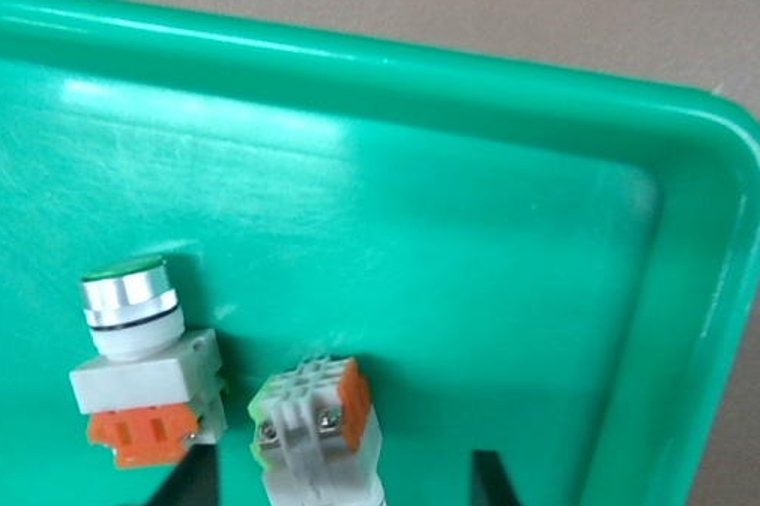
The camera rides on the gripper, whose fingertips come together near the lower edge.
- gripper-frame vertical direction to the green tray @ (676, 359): Up.
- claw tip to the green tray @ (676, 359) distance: 10.5 centimeters.
